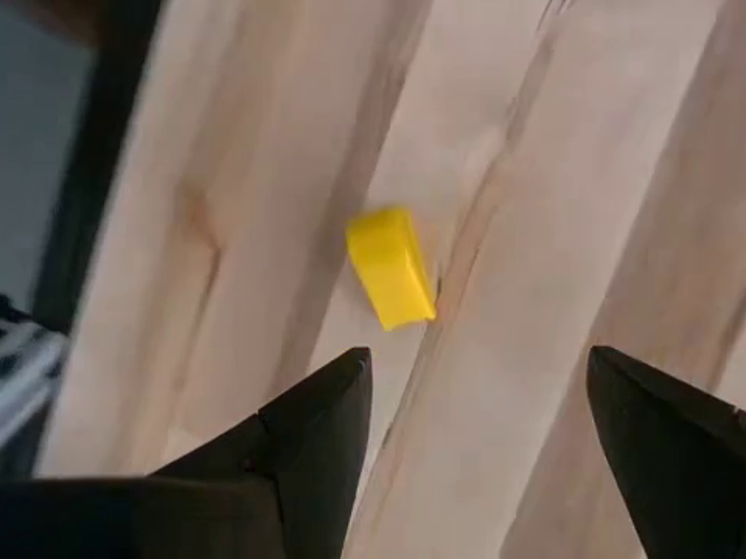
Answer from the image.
> Distance between end-effector fingertips and the small yellow stapler at (390,269), in cm?
6.2 centimetres
